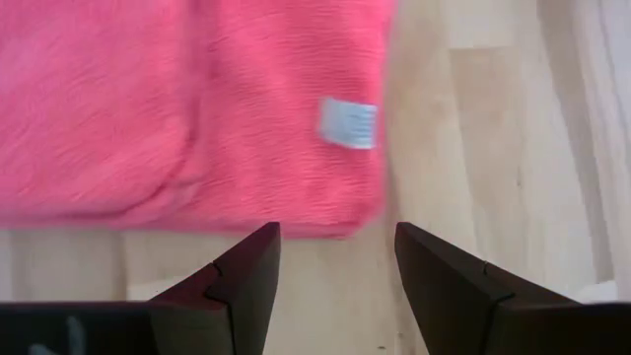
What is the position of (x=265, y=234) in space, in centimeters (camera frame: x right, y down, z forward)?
(-1.3, 1.6, 9.3)

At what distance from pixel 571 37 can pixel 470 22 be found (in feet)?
0.244

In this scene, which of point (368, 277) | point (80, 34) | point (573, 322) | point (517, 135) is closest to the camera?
point (573, 322)

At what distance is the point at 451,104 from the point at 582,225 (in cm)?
11.6

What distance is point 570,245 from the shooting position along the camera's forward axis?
0.645 ft

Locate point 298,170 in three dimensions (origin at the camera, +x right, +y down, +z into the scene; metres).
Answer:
(-0.006, -0.004, 0.151)

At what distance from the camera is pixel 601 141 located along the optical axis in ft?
0.676

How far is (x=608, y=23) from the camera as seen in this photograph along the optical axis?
0.698 ft

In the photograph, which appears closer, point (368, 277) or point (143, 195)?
point (143, 195)

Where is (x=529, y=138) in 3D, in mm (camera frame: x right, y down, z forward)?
(135, -25, 195)

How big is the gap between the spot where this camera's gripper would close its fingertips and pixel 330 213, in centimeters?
4.5

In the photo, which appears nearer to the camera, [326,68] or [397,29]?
[326,68]

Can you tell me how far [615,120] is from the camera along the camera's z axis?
209 mm

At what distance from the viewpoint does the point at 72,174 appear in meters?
0.130

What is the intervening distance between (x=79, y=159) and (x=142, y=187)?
2.7 centimetres

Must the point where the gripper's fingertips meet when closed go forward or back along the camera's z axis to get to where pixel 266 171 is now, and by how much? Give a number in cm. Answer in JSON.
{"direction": "forward", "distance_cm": 4.0}

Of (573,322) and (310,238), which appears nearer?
(573,322)

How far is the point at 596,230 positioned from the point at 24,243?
31.6 cm

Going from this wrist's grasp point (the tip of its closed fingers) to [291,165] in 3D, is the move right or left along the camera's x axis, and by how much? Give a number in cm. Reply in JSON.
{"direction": "left", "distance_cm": 2.0}

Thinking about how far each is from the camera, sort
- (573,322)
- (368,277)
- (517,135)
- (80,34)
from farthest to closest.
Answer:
1. (517,135)
2. (368,277)
3. (80,34)
4. (573,322)

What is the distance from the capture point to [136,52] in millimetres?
138

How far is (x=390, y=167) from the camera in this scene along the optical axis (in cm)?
17.7

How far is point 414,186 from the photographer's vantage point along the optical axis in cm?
17.9

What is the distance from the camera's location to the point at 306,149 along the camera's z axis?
0.151 m

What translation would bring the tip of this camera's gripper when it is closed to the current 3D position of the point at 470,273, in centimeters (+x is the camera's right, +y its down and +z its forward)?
(2.4, 0.2, -4.0)

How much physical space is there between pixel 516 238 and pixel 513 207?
1.8cm

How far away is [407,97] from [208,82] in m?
0.108
